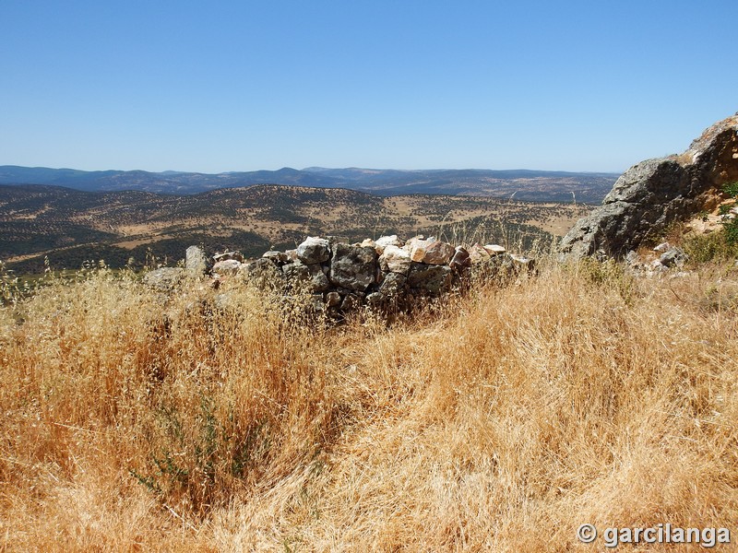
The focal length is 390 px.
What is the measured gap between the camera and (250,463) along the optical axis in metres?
2.72

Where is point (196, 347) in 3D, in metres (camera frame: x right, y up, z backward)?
(-1.66, -0.69, -3.73)

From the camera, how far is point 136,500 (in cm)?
232

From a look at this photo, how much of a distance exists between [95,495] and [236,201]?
71.2 metres

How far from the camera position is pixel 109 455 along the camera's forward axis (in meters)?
2.54

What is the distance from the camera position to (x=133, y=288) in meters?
4.05

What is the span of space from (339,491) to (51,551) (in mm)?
1569

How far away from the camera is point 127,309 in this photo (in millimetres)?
3742

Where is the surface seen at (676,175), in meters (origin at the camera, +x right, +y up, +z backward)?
(6.50, 2.13, -8.18)

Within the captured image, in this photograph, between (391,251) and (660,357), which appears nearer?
(660,357)

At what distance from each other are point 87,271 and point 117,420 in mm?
2497

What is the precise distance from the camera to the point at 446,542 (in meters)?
2.17

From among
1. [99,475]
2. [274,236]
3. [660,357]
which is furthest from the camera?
[274,236]

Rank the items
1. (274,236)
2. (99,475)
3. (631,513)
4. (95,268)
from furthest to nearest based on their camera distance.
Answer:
(274,236), (95,268), (99,475), (631,513)

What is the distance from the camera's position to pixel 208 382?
10.8ft

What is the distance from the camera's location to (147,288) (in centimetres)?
423

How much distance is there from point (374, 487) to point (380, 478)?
0.27ft

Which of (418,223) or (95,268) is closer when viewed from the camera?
(95,268)

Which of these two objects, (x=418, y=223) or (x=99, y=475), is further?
(x=418, y=223)

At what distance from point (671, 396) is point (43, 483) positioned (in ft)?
13.7

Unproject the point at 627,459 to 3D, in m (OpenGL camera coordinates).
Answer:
(1.57, -1.11, -2.35)

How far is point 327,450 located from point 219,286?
2.94 meters

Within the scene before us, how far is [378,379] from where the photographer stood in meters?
3.89
